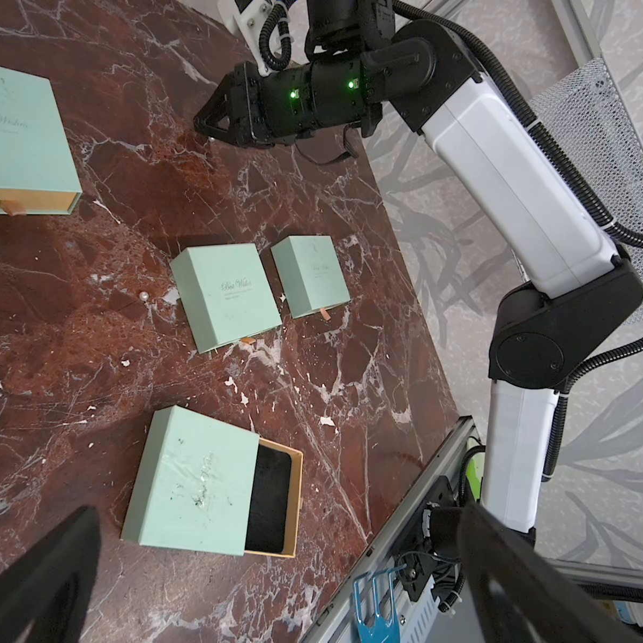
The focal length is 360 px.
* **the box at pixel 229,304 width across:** 9.4 centimeters
